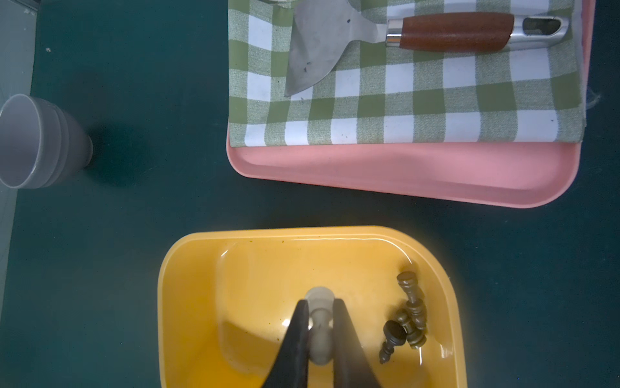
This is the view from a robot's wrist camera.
Is the pink tray at (502, 174) positioned to the left or right of the gripper in this frame?
Options: left | right
=> right
How far must the end effector travel sideways and vertically to aim directly at the black pawn at (395, 333)?
Options: left by 7 centimetres, down by 10 centimetres | right by 7 centimetres, down by 10 centimetres | right by 7 centimetres, up by 10 centimetres | left by 7 centimetres, up by 10 centimetres
=> right by 7 centimetres, down by 10 centimetres
gripper pushed 10 centimetres where it points... still short of the black pawn at (395, 333)?
Options: No | Yes
=> No
